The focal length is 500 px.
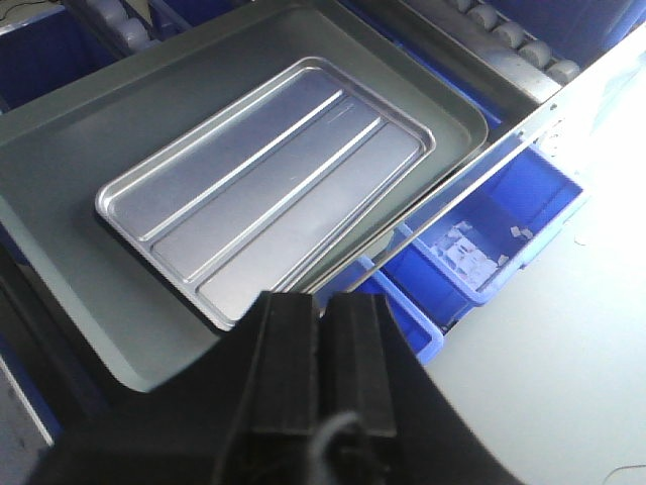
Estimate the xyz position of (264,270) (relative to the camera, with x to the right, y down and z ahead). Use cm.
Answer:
(-3.2, 3.4, 33.8)

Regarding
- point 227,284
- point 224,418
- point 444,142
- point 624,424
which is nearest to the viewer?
point 224,418

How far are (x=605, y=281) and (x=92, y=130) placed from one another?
1.28m

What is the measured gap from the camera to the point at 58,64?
3.154 ft

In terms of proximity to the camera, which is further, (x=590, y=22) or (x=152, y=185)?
(x=590, y=22)

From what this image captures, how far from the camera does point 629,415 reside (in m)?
1.09

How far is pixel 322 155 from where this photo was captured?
1.317 feet

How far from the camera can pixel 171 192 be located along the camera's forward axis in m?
0.36

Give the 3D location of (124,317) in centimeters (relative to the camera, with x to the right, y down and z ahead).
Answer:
(-11.7, 6.2, 31.5)

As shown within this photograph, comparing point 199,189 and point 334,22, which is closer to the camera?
point 199,189

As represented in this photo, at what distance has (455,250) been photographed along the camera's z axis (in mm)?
1134

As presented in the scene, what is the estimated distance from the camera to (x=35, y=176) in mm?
363

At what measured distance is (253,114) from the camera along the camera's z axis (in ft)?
1.37

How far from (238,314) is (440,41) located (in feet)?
1.17

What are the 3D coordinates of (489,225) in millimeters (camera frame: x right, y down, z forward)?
(409, 14, 1153)

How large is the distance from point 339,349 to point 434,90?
1.316 feet

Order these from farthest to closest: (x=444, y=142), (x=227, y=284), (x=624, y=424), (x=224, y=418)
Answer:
(x=624, y=424), (x=444, y=142), (x=227, y=284), (x=224, y=418)

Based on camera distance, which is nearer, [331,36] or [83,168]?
[83,168]

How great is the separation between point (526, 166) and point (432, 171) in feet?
2.38

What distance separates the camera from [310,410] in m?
0.08

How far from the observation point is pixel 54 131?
1.264 feet

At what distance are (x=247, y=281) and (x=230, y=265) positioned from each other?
0.02 meters

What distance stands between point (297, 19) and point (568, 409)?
101.5 centimetres
